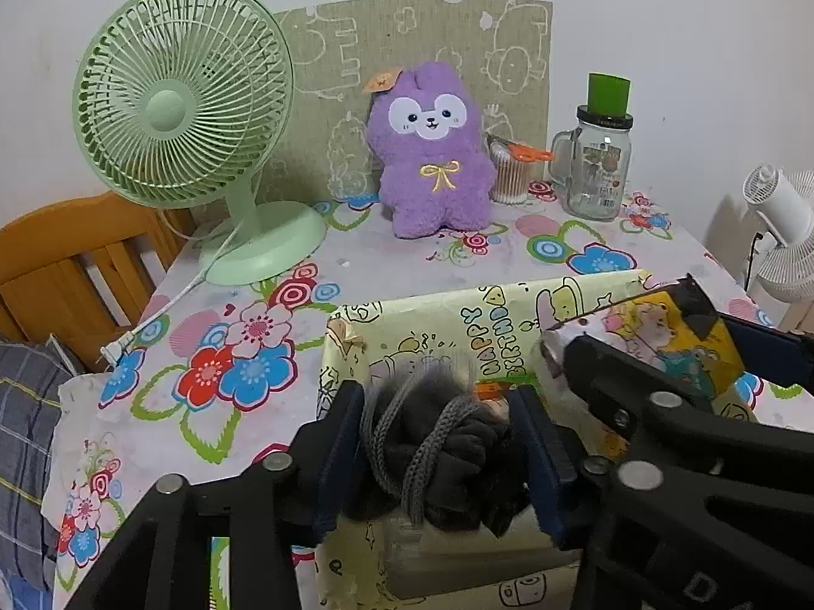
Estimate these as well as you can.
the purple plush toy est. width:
11.5 centimeters.
